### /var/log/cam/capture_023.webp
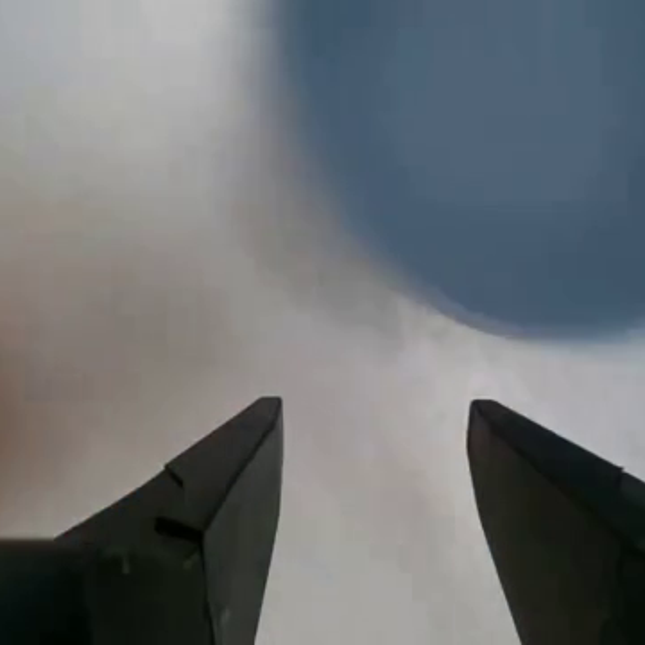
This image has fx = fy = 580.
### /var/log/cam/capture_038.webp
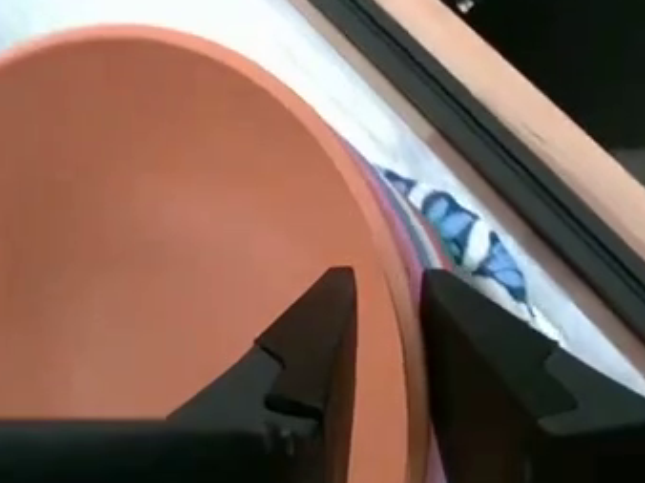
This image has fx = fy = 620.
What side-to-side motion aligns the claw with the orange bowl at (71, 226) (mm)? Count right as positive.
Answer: -79
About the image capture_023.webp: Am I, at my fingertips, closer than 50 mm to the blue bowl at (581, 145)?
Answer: No.
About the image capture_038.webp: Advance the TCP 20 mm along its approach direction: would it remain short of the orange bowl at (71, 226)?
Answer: Yes.
